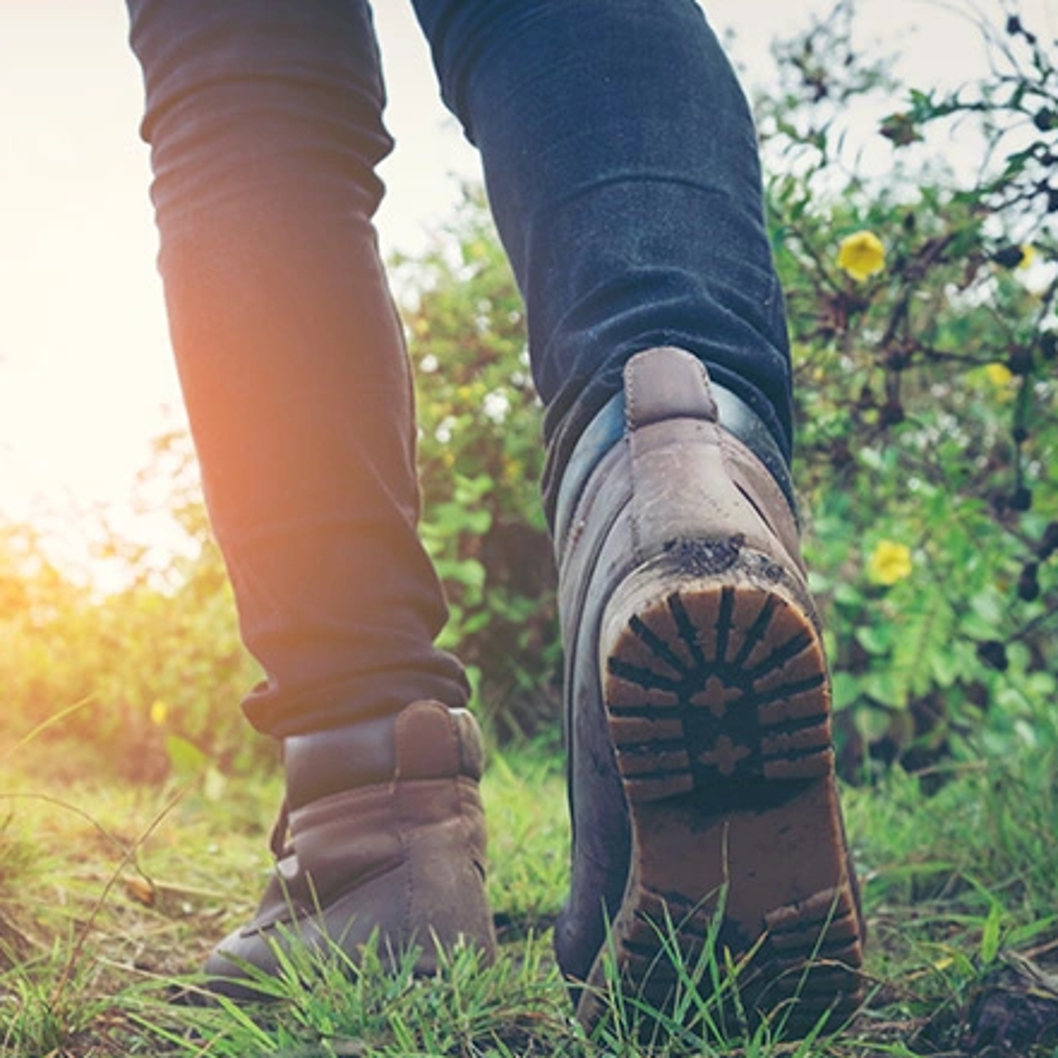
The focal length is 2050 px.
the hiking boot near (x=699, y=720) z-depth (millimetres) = 863
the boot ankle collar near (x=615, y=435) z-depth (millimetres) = 945
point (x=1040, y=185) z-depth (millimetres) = 1346
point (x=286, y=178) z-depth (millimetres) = 1072
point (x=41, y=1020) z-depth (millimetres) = 1007
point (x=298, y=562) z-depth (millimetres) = 1088
